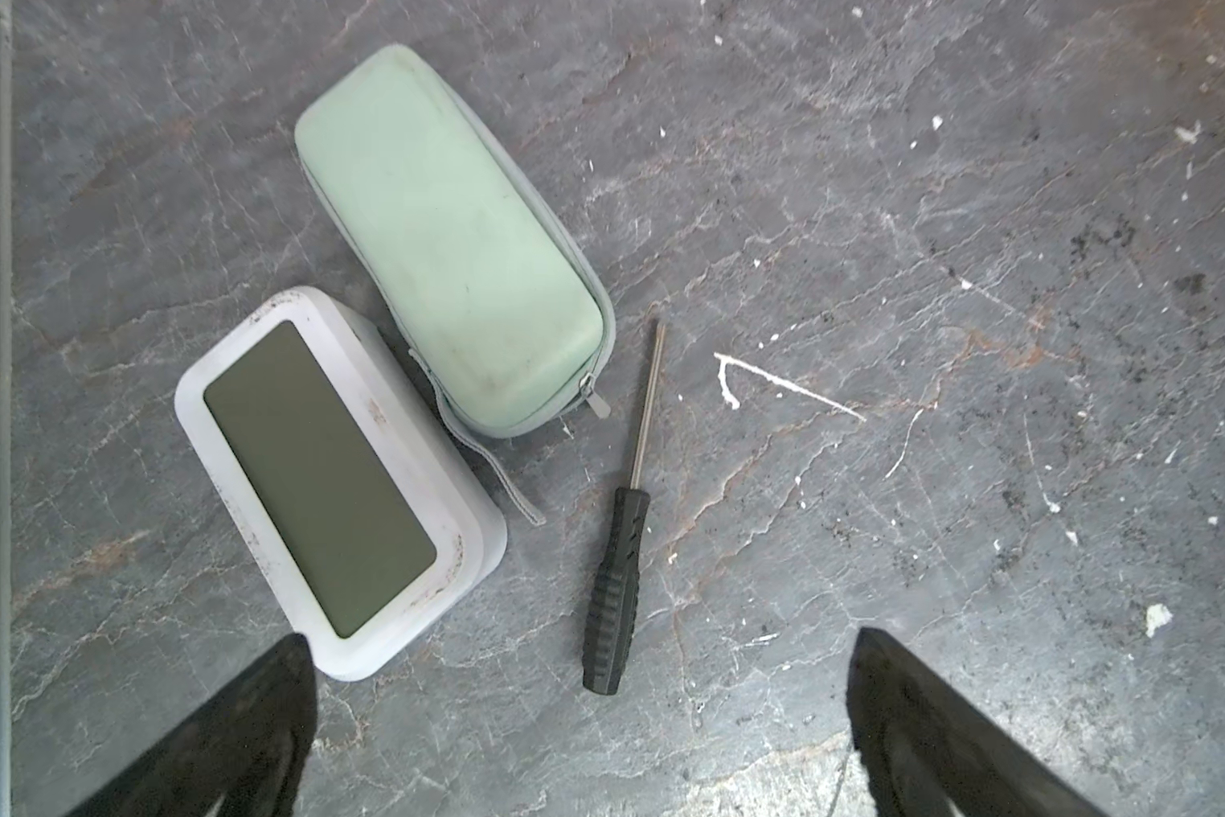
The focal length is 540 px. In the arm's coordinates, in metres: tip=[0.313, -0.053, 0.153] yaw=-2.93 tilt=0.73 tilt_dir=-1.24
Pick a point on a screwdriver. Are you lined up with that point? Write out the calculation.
Screwdriver: at (612, 601)
Going straight down, the gripper lands at: (612, 581)
Error right in the picture ≈ 0.000 m
Error up in the picture ≈ -0.007 m
Picture right, in the arm's axes = (cos(yaw), sin(yaw)) = (cos(-2.93), sin(-2.93)) = (-0.978, -0.210)
Picture up, in the arm's axes = (-sin(yaw), cos(yaw)) = (0.210, -0.978)
Move = error right × picture right + error up × picture up = 0.000 × (-0.978, -0.210) + (-0.007) × (0.210, -0.978) = (-0.001, 0.007) m
New position = tip + move = (0.313, -0.053) + (-0.001, 0.007) = (0.312, -0.046) m
Length of the move = √((-0.001)² + 0.007²) = 0.007 m
Lined up (within 0.02 m)? 0.007 < 0.02, so yes
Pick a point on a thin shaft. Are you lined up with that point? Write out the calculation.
Thin shaft: at (634, 485)
Going straight down, the gripper lands at: (612, 581)
Error right in the picture ≈ 0.010 m
Error up in the picture ≈ 0.036 m
Picture right, in the arm's axes = (cos(yaw), sin(yaw)) = (cos(-2.93), sin(-2.93)) = (-0.978, -0.210)
Picture up, in the arm's axes = (-sin(yaw), cos(yaw)) = (0.210, -0.978)
Move = error right × picture right + error up × picture up = 0.010 × (-0.978, -0.210) + 0.036 × (0.210, -0.978) = (-0.002, -0.037) m
New position = tip + move = (0.313, -0.053) + (-0.002, -0.037) = (0.311, -0.090) m
Length of the move = √((-0.002)² + (-0.037)²) = 0.037 m
Lined up (within 0.02 m)? 0.037 ≥ 0.02, so no
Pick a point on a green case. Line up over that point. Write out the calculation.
Green case: at (473, 260)
Going straight down, the gripper lands at: (612, 581)
Error right in the picture ≈ -0.054 m
Error up in the picture ≈ 0.120 m
Picture right, in the arm's axes = (cos(yaw), sin(yaw)) = (cos(-2.93), sin(-2.93)) = (-0.978, -0.210)
Picture up, in the arm's axes = (-sin(yaw), cos(yaw)) = (0.210, -0.978)
Move = error right × picture right + error up × picture up = -0.054 × (-0.978, -0.210) + 0.120 × (0.210, -0.978) = (0.078, -0.106) m
New position = tip + move = (0.313, -0.053) + (0.078, -0.106) = (0.391, -0.159) m
Length of the move = √(0.078² + (-0.106)²) = 0.132 m
Lined up before the move (within 0.02 m)? 0.132 ≥ 0.02, so no
